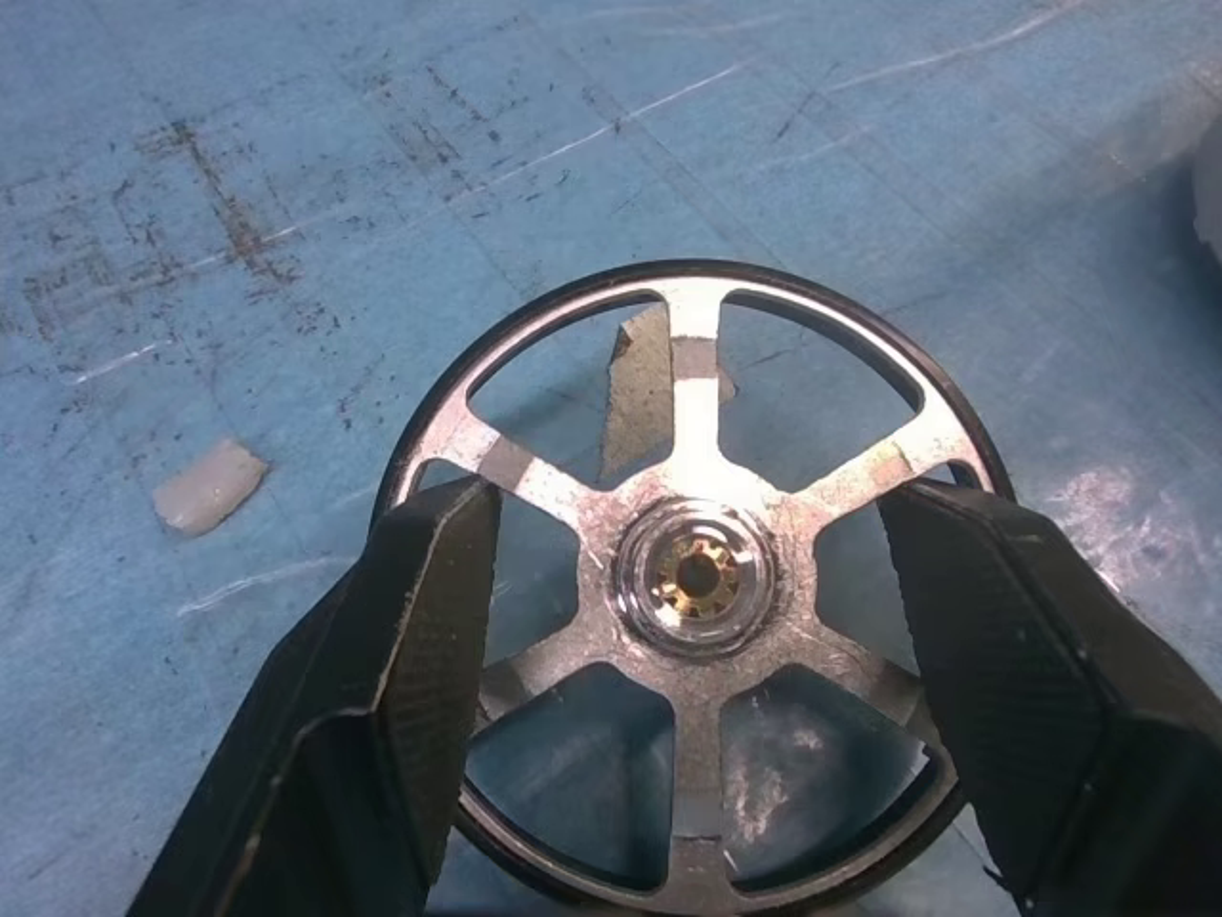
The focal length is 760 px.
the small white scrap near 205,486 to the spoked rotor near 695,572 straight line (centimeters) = 8.6
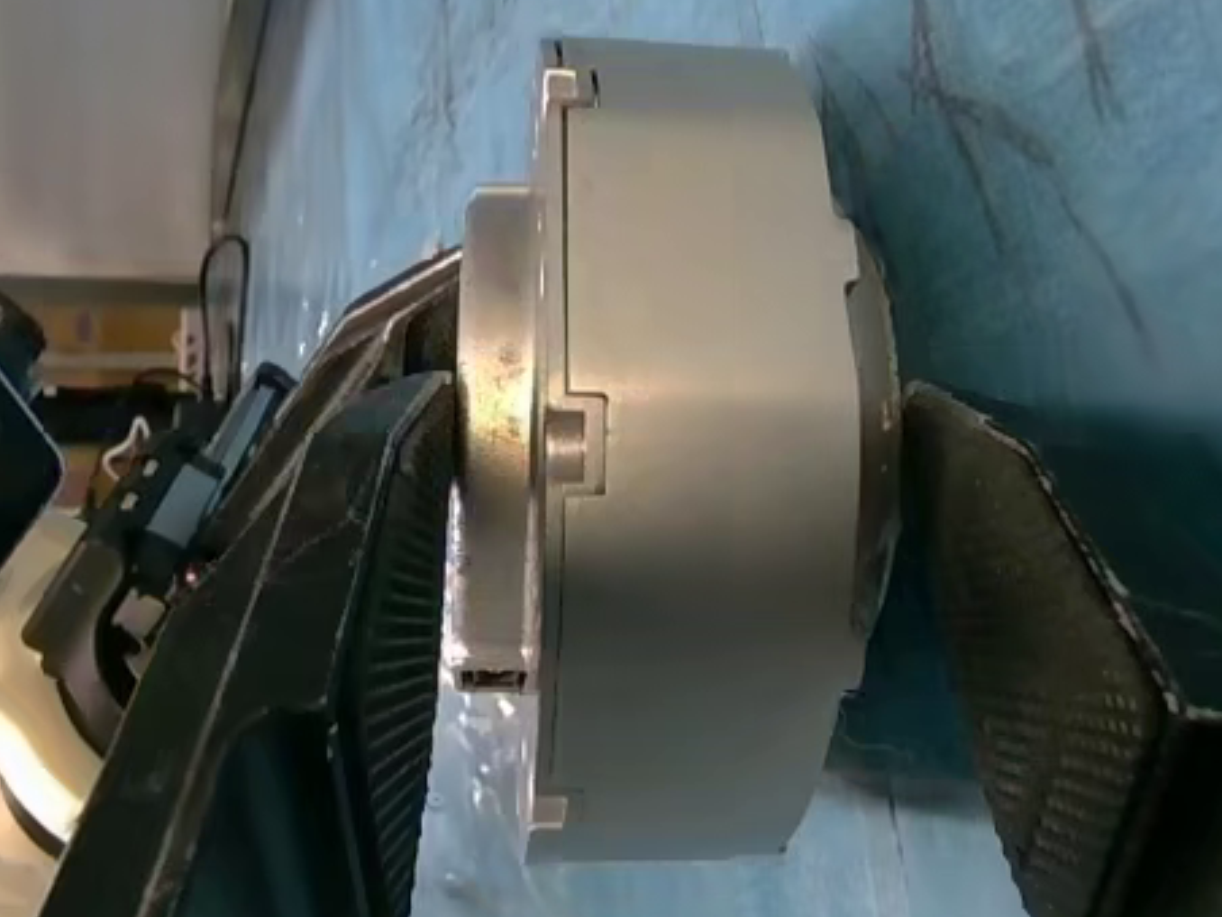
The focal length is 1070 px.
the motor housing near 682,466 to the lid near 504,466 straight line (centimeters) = 1.9
